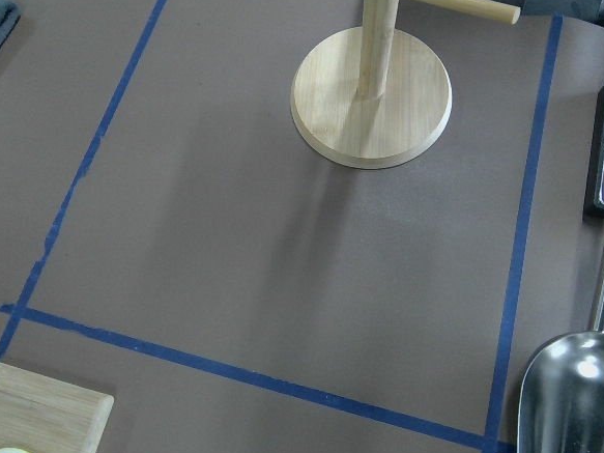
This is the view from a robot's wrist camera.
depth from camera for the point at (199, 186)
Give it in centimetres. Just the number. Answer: 44.4
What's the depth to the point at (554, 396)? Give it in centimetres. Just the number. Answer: 34.2
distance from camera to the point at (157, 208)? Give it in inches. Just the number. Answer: 17.3
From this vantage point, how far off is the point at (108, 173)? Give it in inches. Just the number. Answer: 17.9
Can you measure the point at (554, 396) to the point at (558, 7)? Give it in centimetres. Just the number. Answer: 37.4
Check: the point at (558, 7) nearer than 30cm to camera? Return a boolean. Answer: False
